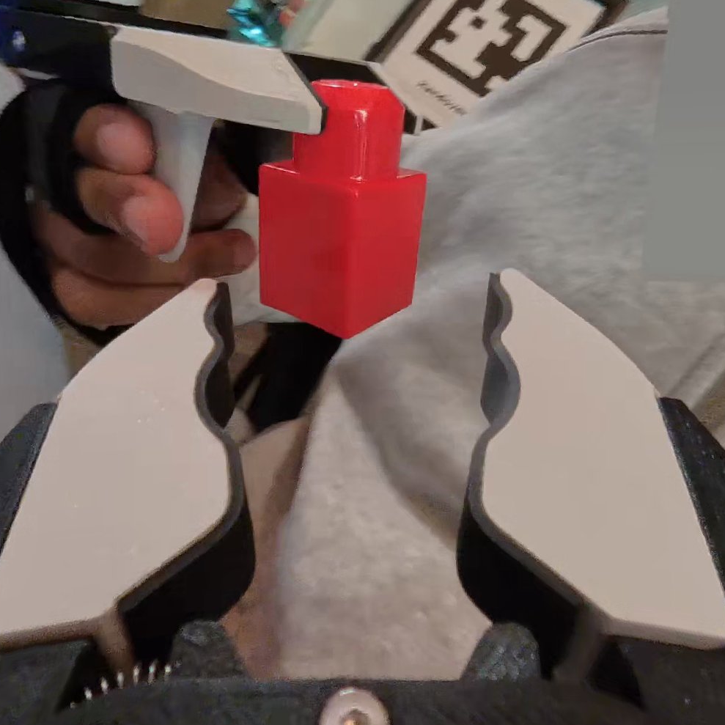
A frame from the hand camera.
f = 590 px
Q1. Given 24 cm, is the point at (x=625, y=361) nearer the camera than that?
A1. yep

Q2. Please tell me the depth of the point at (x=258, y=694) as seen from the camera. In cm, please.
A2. 5.4 cm, roughly.

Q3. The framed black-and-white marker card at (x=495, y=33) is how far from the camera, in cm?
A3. Close to 77.6 cm.

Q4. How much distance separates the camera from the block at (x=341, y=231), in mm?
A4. Depth: 130 mm.

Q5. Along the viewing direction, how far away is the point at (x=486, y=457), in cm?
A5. Somewhere near 8.2 cm.

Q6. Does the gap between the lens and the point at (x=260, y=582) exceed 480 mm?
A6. nope

